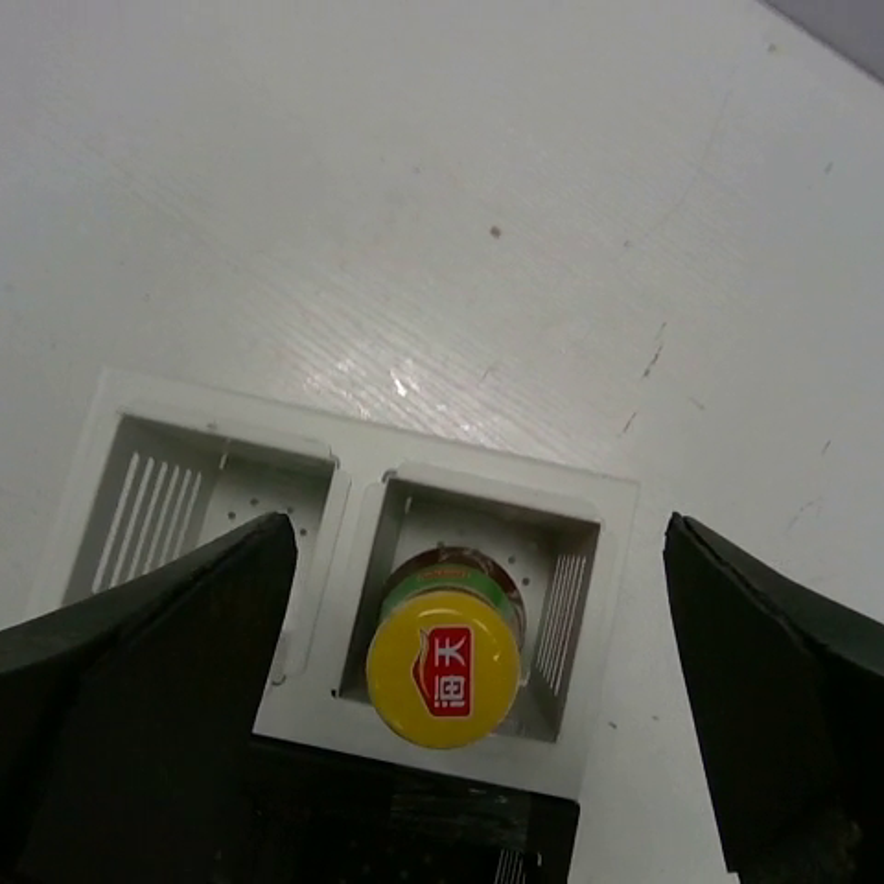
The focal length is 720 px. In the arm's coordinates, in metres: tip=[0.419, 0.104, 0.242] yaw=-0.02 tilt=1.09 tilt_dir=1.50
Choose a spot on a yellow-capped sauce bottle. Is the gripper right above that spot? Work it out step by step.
Yellow-capped sauce bottle: pixel (444, 649)
Going straight down, the gripper lands at: (467, 555)
Error right in the picture ≈ -0.007 m
Error up in the picture ≈ -0.023 m
Picture right, in the arm's axes = (cos(yaw), sin(yaw)) = (cos(-0.02), sin(-0.02)) = (1.000, -0.020)
Picture up, in the arm's axes = (-sin(yaw), cos(yaw)) = (0.020, 1.000)
Move = error right × picture right + error up × picture up = -0.007 × (1.000, -0.020) + (-0.023) × (0.020, 1.000) = (-0.007, -0.023) m
Target = tip + move = (0.419, 0.104) + (-0.007, -0.023) = (0.412, 0.081) m
Distance to move = √((-0.007)² + (-0.023)²) = 0.024 m
Lined up (within 0.02 m)? 0.024 ≥ 0.02, so no
